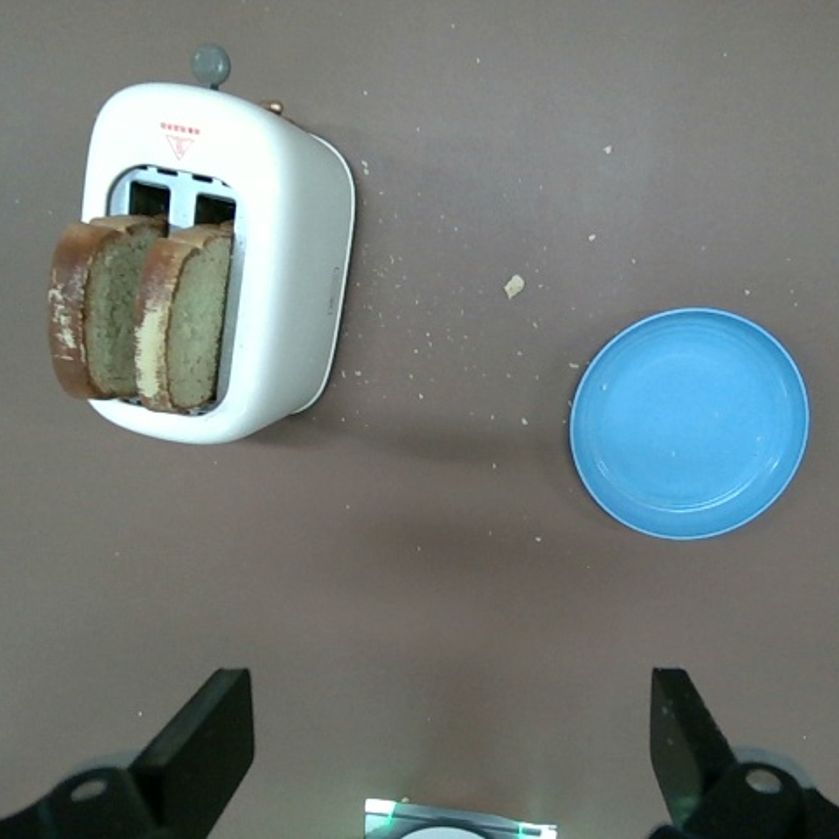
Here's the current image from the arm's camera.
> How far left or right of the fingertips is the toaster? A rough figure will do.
12 cm to the left or so.
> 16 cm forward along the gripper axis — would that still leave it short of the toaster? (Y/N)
Y.
